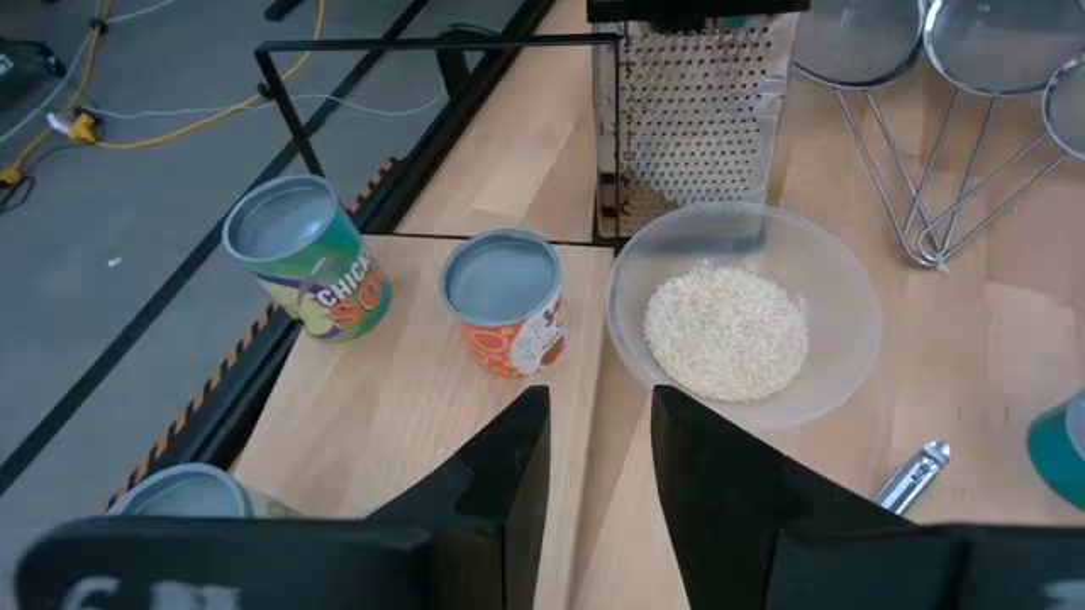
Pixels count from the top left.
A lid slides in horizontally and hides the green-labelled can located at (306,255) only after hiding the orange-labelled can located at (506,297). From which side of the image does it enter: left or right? Right
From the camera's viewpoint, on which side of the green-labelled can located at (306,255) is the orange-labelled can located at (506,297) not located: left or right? Left
